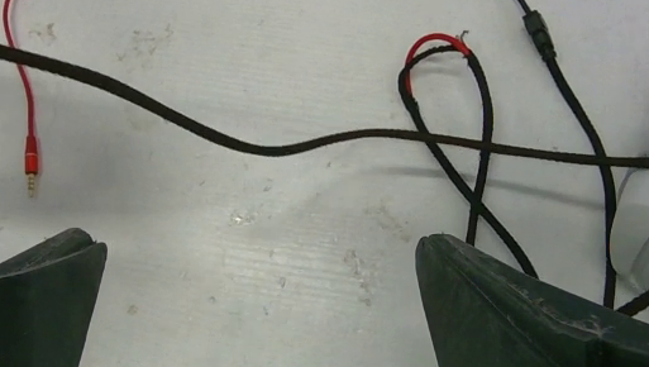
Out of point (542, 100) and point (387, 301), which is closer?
point (387, 301)

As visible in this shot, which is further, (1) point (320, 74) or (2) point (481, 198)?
(1) point (320, 74)

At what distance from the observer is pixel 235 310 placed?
0.927ft

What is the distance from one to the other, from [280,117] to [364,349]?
133 mm

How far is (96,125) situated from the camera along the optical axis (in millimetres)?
315

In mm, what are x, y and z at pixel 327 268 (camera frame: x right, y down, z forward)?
(1, 44, 287)

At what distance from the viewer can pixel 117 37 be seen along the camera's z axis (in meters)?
0.331

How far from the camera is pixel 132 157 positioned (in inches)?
12.13

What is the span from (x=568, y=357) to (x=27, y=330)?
3.65 inches

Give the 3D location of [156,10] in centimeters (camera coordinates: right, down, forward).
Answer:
(-10.6, -10.9, 33.5)

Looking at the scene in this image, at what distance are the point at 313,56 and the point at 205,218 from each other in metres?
0.113

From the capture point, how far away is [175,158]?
307mm

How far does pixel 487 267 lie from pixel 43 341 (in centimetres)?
9.2

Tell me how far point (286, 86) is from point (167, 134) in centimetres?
7.4

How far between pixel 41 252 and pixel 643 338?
114 mm

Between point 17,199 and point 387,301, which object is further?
point 17,199

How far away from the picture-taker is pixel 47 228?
0.977 ft

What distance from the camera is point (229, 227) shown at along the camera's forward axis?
0.295m

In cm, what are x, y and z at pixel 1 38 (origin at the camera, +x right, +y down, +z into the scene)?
(-21.0, -9.4, 33.4)

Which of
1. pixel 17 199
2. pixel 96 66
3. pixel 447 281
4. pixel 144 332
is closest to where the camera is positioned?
pixel 447 281

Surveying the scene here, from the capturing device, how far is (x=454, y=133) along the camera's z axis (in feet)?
1.004

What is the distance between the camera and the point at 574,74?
12.34 inches

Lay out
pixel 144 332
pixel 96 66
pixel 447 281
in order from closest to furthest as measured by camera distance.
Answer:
pixel 447 281 < pixel 144 332 < pixel 96 66
